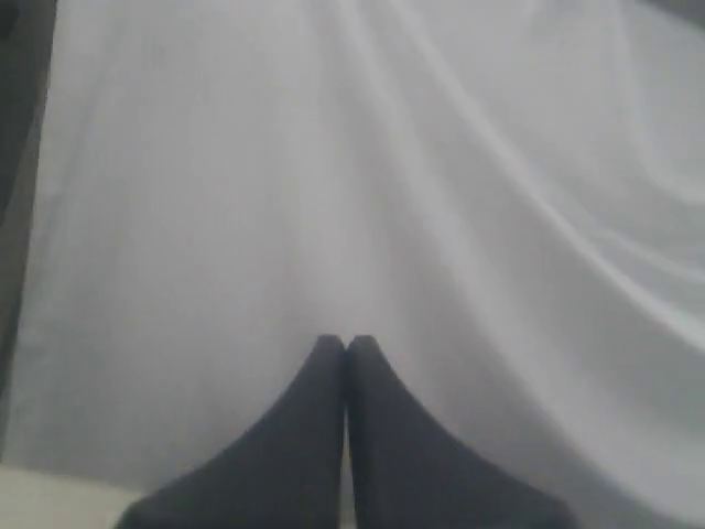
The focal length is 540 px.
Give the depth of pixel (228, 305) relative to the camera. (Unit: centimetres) Somewhere near 91.1 centimetres.
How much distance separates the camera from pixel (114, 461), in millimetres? Close to 922 millimetres.
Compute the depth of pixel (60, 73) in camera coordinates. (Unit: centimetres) Close to 77.7 centimetres.
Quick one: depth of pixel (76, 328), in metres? 0.882 metres from the camera.
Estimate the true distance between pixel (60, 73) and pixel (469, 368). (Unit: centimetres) The distance is about 79.4 centimetres.
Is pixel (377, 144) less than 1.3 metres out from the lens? Yep
